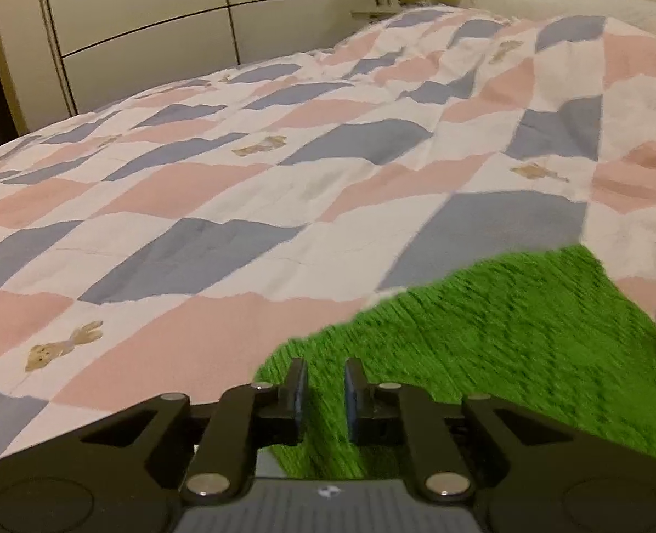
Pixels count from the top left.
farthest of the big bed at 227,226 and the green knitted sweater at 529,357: big bed
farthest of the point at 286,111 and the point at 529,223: point at 286,111
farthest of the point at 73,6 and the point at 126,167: point at 73,6
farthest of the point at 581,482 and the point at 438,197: point at 438,197
